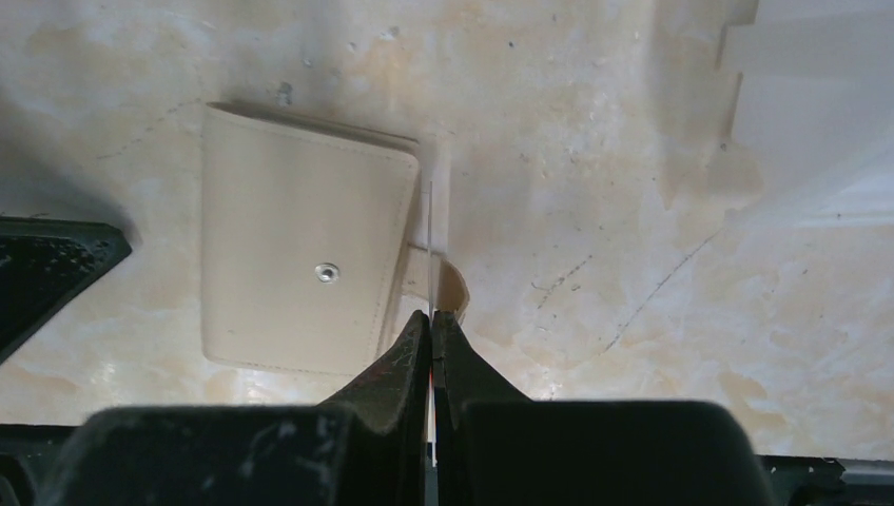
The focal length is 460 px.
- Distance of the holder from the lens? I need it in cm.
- It's 17.3 cm away.
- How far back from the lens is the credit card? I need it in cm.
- Roughly 18.7 cm.
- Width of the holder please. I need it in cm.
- 7.3 cm
